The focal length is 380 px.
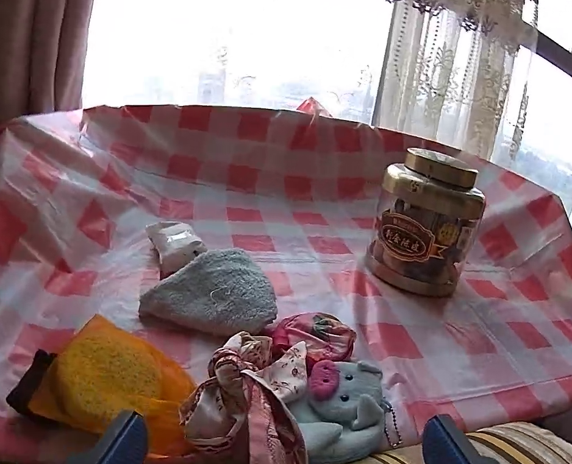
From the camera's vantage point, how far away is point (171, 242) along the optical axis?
429mm

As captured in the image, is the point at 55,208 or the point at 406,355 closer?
the point at 406,355

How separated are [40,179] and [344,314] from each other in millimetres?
385

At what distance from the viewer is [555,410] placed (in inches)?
11.45

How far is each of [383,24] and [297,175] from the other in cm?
43.7

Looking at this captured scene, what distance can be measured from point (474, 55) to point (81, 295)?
0.937m

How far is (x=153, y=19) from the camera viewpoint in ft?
2.101

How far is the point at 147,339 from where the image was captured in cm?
31.3

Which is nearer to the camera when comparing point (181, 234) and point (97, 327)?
point (97, 327)

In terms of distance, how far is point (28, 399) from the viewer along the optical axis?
0.199 m

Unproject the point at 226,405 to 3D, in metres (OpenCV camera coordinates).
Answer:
(-0.037, 0.105, 0.210)

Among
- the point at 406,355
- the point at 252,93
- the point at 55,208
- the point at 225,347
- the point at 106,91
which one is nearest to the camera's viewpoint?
the point at 225,347

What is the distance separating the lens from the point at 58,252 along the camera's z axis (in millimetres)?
380

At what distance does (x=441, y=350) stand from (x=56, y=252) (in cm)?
44.2

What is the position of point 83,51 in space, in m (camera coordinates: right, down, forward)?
(-0.339, -0.334, 0.533)

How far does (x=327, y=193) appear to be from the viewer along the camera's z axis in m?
0.749

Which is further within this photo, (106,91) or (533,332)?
(106,91)

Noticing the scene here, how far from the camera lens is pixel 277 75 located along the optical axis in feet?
2.488

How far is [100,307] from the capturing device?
1.124 feet

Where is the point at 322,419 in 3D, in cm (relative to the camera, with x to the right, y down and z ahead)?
(2.7, 13.2, 24.1)

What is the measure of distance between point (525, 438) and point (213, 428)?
0.231 metres

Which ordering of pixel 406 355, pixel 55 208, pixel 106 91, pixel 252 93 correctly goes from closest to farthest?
pixel 406 355, pixel 55 208, pixel 106 91, pixel 252 93

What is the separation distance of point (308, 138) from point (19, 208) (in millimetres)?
539
